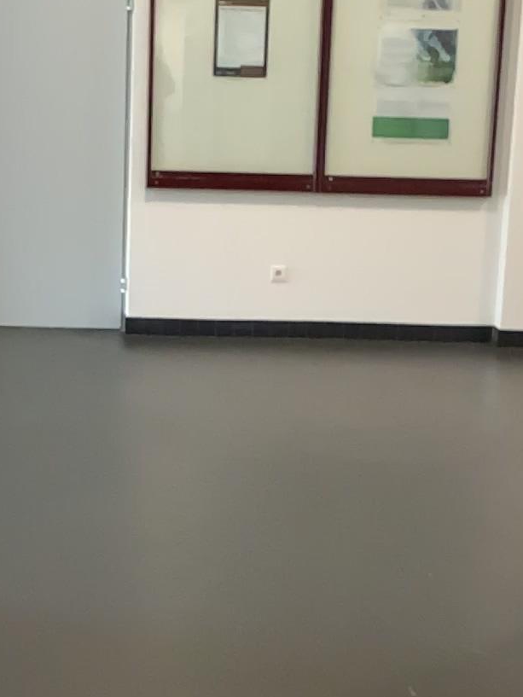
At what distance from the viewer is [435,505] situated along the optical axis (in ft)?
15.2

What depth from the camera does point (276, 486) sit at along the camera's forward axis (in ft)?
15.5

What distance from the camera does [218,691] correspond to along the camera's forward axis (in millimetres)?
3233

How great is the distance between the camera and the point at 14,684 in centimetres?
320

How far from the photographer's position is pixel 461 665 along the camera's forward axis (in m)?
3.45

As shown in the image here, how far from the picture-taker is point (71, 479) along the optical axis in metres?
4.67
